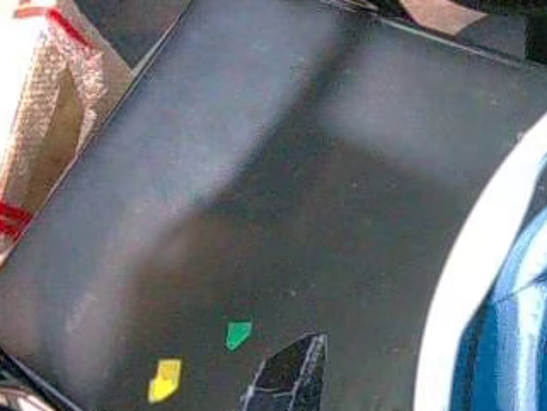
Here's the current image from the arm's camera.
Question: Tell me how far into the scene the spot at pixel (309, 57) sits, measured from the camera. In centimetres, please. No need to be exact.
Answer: Roughly 54 cm

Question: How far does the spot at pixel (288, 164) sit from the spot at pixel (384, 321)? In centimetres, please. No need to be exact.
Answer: Roughly 14 cm

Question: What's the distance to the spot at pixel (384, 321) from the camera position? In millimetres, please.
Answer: Roughly 433 mm

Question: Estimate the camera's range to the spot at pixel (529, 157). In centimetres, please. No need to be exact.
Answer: Roughly 20 cm

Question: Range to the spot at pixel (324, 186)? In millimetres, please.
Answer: Roughly 488 mm

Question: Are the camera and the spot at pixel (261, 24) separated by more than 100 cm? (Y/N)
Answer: N

